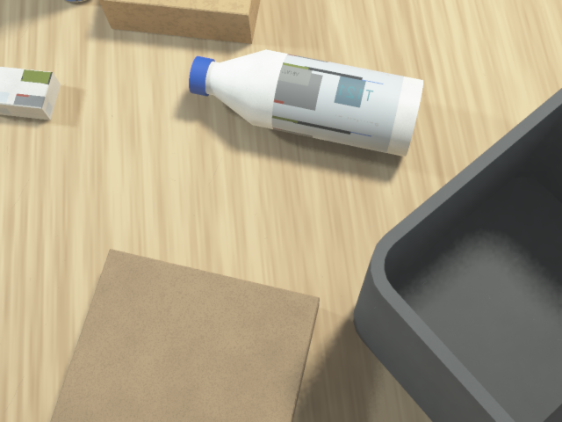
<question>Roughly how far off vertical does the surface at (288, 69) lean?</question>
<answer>84 degrees</answer>
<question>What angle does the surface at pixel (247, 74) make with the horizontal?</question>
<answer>28 degrees</answer>
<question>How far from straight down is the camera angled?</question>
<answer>20 degrees</answer>
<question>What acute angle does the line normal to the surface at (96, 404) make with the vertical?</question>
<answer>0 degrees</answer>
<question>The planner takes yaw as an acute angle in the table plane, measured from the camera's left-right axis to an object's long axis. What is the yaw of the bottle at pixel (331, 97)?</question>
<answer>14 degrees</answer>
